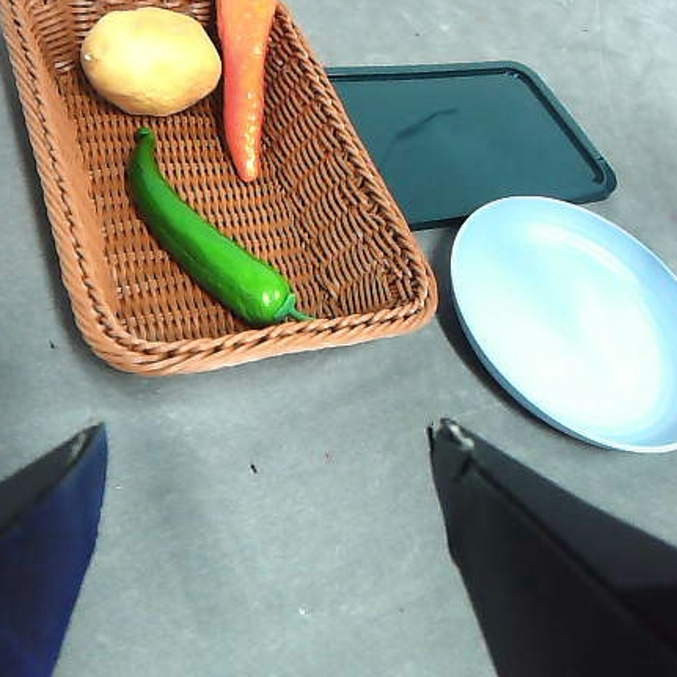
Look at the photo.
Prompt: Not the length, the width: how wide is the potato in centimetres? No need to be exact. Reply in plain English.
Response: The potato is roughly 8cm across.

Prompt: Distance of the basket at (73, 222) relative to the carrot at (242, 73) in centimetres? No need to be exact. Reply in plain English.
Response: The distance separating the carrot and the basket is roughly 18cm.

Prompt: Distance of the basket from the lens in centimetres? No need to be exact. Reply in plain English.
Response: The basket is at a depth of 34cm.

Prompt: Need depth of the carrot from the camera. I need it in centimetres. No need to be exact. Reply in plain English.
Response: From the viewpoint of this photo, the carrot is 46cm away.

